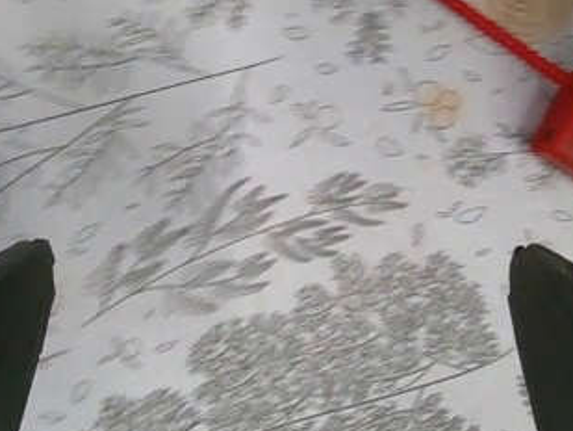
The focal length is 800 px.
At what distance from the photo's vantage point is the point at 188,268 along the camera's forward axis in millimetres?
259

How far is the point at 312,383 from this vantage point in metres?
0.274

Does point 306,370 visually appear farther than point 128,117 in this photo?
Yes

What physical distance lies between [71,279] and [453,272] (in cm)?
12.9

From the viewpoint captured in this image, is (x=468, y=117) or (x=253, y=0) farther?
(x=468, y=117)

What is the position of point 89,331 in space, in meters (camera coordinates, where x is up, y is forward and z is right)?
(-0.036, 0.254, -0.062)

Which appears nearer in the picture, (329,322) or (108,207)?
(108,207)

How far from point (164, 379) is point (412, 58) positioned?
0.439ft

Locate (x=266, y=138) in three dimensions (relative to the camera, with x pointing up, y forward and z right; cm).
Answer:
(2.5, 25.9, -0.7)

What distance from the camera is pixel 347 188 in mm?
268

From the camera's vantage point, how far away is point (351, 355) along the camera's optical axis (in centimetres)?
27.6

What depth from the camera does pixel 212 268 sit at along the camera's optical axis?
0.854 feet

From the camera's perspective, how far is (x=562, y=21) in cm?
27.8

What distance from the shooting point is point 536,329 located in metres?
0.135

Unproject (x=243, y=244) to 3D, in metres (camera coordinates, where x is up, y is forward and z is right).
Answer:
(-0.009, 0.262, -0.014)

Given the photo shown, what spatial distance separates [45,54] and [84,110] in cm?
2.0

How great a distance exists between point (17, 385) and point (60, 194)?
0.121 m

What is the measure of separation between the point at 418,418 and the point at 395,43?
130 mm

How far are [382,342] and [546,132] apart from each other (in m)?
0.091

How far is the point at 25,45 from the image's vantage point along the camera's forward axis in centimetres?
23.8

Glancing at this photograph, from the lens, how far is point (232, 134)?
0.256 meters
